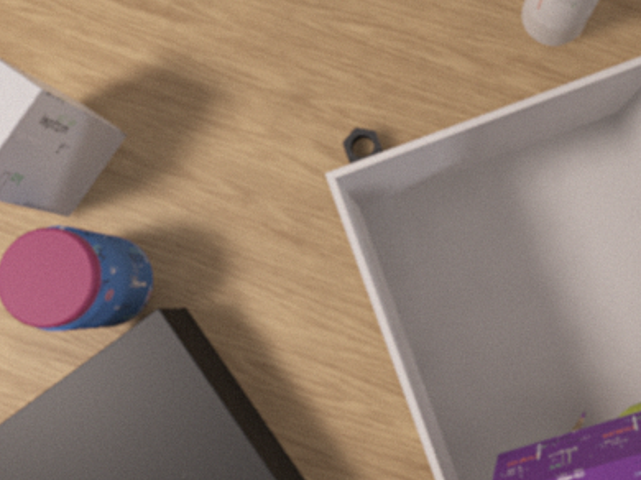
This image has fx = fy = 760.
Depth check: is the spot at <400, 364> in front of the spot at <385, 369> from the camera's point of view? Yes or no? yes
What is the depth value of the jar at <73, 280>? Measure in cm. about 60.4 cm
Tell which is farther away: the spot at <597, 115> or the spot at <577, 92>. the spot at <597, 115>
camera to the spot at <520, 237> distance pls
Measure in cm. about 66.6 cm
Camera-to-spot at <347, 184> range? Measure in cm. about 56.6 cm
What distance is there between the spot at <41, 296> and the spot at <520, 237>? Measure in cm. about 39.7 cm
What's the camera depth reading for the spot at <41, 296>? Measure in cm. about 60.7 cm
